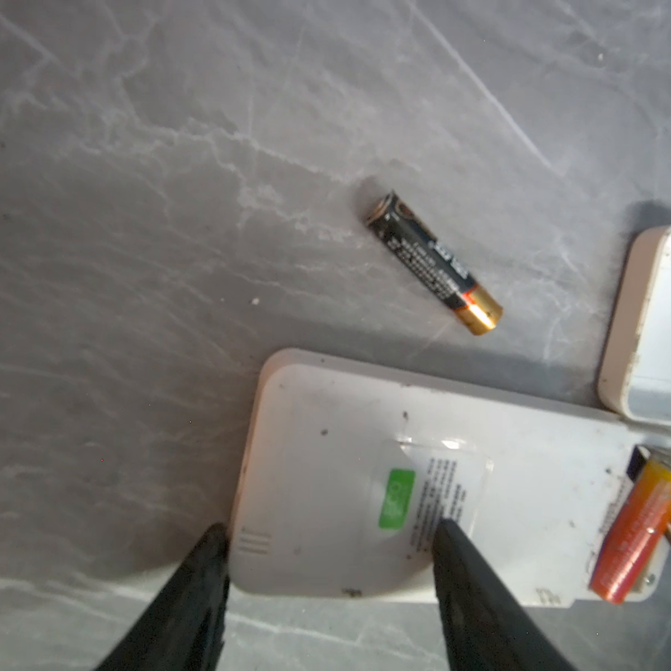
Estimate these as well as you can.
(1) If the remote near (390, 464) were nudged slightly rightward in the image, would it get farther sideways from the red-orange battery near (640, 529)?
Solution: no
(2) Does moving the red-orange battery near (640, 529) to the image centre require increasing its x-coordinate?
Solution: no
